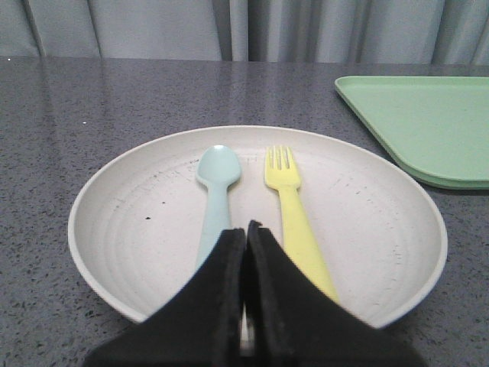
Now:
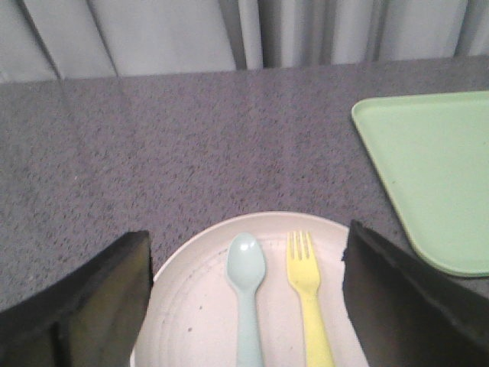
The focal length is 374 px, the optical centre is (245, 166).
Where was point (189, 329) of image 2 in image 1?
[148, 218]
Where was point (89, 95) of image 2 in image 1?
[69, 67]
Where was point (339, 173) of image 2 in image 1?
[322, 122]
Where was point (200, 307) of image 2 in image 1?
[163, 202]
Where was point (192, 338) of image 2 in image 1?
[150, 225]
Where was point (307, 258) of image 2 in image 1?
[287, 167]
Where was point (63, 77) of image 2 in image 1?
[45, 54]
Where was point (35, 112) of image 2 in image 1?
[9, 74]
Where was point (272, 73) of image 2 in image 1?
[257, 64]
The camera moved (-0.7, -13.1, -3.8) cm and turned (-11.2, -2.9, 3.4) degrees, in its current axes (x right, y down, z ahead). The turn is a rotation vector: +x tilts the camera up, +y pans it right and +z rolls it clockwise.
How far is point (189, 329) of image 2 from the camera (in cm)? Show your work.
Match in image 1: (148, 218)
Lens distortion: small
Corrected for the turn = (148, 218) rotated by (11.2, 2.9, -3.4) degrees = (170, 149)
Shift in y = 149 - 329 = -180 px
Pixels from centre = 149 - 166 = -17 px
Depth = (focal length · move down - pixels from centre · move ahead) / shift = (374 · (-13.1) - (-17) · (-3.8)) / (-180) = (-4899.4 - 64.6) / (-180) = -4964 / (-180) = 27.6 cm
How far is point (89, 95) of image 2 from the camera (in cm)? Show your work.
Match in image 1: (69, 67)
Lens distortion: small
Corrected for the turn = (69, 67) rotated by (11.2, 2.9, -3.4) degrees = (72, -2)
Shift in y = -2 - 95 = -97 px
Pixels from centre = -2 - 166 = -168 px
Depth = (focal length · move down - pixels from centre · move ahead) / shift = (374 · (-13.1) - (-168) · (-3.8)) / (-97) = (-4899.4 - 638.4) / (-97) = -5537.8 / (-97) = 57.1 cm
